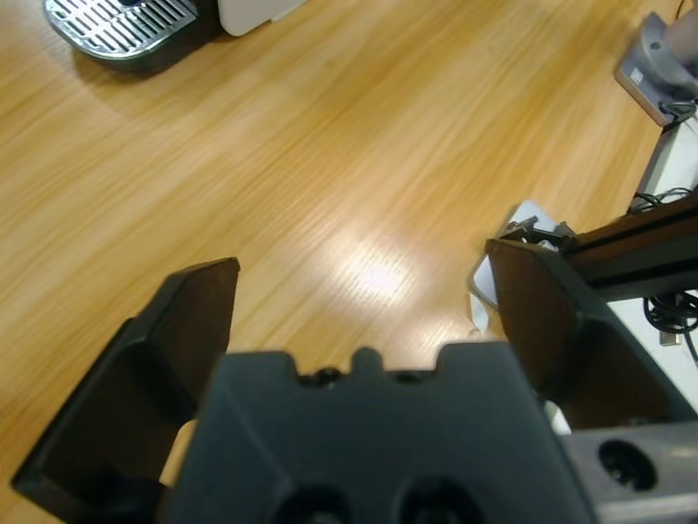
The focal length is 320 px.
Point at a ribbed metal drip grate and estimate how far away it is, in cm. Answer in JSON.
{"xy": [121, 22], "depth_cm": 21.1}
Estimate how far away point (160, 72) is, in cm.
23.7
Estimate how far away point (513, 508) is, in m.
0.04
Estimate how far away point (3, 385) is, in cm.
17.8
